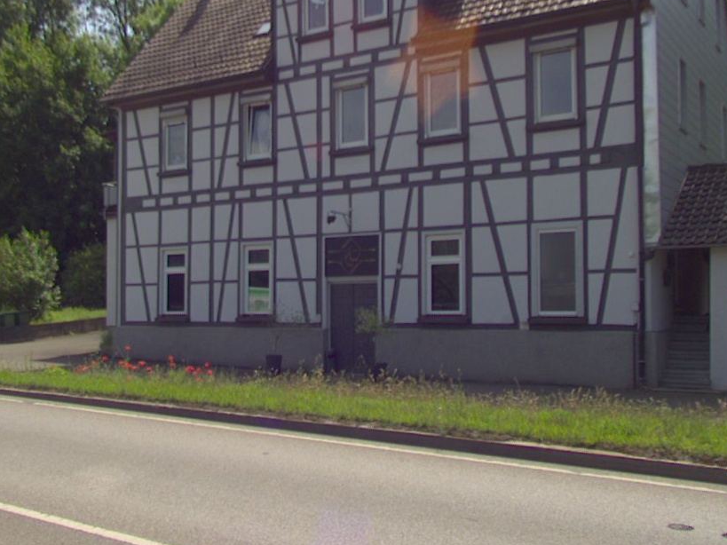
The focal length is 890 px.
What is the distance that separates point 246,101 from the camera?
25.0 meters

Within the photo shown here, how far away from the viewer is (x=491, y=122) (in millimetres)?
21432

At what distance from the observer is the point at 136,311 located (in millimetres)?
27187

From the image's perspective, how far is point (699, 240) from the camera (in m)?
19.0

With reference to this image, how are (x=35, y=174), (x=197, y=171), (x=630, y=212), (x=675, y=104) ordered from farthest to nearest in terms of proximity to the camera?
(x=35, y=174), (x=197, y=171), (x=675, y=104), (x=630, y=212)

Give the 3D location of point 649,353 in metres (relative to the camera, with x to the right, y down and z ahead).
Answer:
(5.97, 1.67, 19.27)

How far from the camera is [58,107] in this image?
159ft

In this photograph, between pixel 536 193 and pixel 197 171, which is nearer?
pixel 536 193

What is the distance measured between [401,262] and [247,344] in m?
5.23

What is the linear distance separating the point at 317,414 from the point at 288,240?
15071mm

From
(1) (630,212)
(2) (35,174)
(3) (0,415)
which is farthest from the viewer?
(2) (35,174)

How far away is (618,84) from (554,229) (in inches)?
131

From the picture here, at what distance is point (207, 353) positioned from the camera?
2539cm

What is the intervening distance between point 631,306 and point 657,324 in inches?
28.2

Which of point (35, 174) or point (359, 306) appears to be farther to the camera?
point (35, 174)

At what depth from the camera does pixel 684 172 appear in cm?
2208

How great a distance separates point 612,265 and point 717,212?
2459mm

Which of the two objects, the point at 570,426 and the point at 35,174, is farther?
the point at 35,174

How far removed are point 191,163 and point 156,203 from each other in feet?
5.97

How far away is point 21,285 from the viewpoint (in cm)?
3405

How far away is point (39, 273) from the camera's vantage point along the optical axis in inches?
1377

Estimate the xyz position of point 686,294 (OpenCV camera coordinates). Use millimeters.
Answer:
(7858, 509, 22502)

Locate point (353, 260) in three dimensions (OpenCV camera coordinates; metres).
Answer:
(-0.28, -0.30, 23.08)
